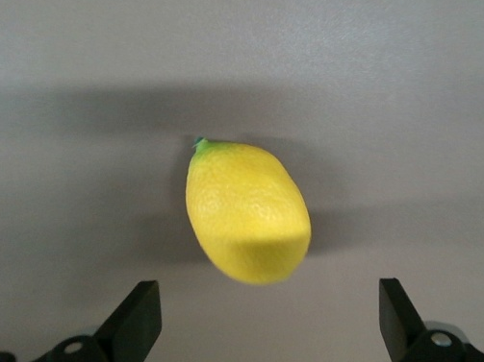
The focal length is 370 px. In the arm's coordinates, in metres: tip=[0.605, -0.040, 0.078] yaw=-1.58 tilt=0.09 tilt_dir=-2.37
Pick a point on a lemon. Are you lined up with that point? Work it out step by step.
Lemon: at (248, 214)
Going straight down, the gripper lands at: (269, 256)
Error right in the image ≈ -0.009 m
Error up in the image ≈ 0.022 m
Image right, in the arm's axes = (cos(yaw), sin(yaw)) = (cos(-1.58), sin(-1.58)) = (-0.009, -1.000)
Image up, in the arm's axes = (-sin(yaw), cos(yaw)) = (1.000, -0.009)
Move = error right * image right + error up * image up = -0.009 * (-0.009, -1.000) + 0.022 * (1.000, -0.009) = (0.022, 0.009) m
New position = tip + move = (0.605, -0.040) + (0.022, 0.009) = (0.627, -0.031) m
Length of the move = sqrt(0.022^2 + 0.009^2) = 0.024 m
Lined up (within 0.02 m)? 0.024 >= 0.02, so no
